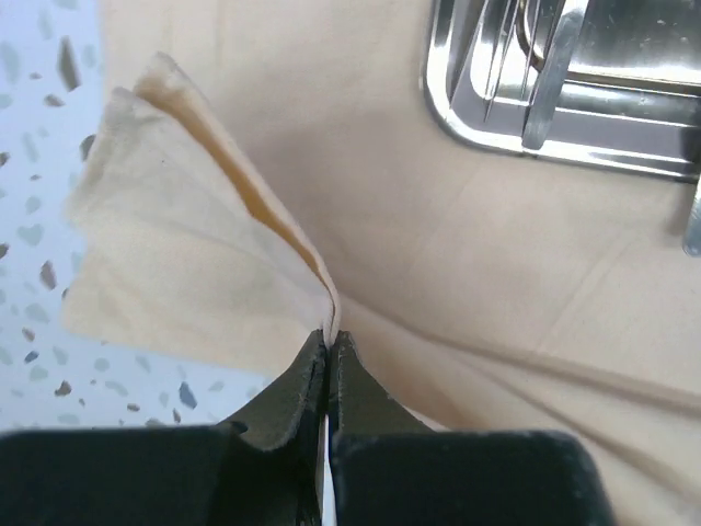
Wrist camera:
[request] If you measured straight from point (563, 384) to the cloth wrap located at (198, 252) with a ruler, what would you get?
[reply] Around 20.5 cm
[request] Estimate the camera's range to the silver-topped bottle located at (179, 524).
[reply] Not visible
[request] Give the pixel coordinates of a steel tray.
[reply] (460, 110)
[request] Can you estimate how far point (244, 354) is from point (54, 327)?
[reply] Around 16.9 cm
[request] What distance is there between point (644, 25) and point (650, 439)?
[reply] Around 20.9 cm
